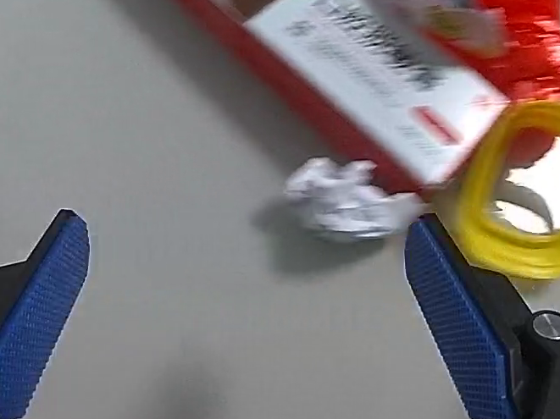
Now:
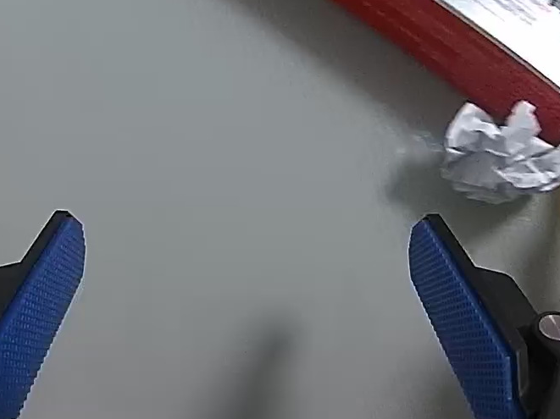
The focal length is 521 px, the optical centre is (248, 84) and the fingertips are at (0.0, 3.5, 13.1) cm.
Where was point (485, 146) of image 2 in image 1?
[313, 194]
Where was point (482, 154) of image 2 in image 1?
[311, 200]
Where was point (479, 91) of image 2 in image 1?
[339, 149]
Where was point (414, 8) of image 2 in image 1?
[289, 78]
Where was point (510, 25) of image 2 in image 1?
[364, 97]
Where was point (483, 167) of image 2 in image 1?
[311, 211]
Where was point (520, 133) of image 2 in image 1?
[352, 186]
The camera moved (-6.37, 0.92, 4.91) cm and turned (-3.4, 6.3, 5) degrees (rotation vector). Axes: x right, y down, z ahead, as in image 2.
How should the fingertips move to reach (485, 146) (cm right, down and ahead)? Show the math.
In image 1: (313, 194)
Lens distortion: too large to triangulate
Estimated depth ≈ 14.5 cm
Right of the camera ≈ 7.2 cm
Down from the camera ≈ 1.9 cm
From the fingertips = (right, down, depth) − fingertips = (7.2, 1.9, 14.5) − (0.0, 3.5, 13.1) = (7.2, -1.6, 1.4) cm
Between the fingers? no
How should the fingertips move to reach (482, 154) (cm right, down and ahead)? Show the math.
In image 1: (311, 200)
Lens distortion: too large to triangulate
Estimated depth ≈ 14.6 cm
Right of the camera ≈ 7.1 cm
Down from the camera ≈ 2.1 cm
From the fingertips = (right, down, depth) − fingertips = (7.1, 2.1, 14.6) − (0.0, 3.5, 13.1) = (7.1, -1.4, 1.5) cm
Between the fingers? no
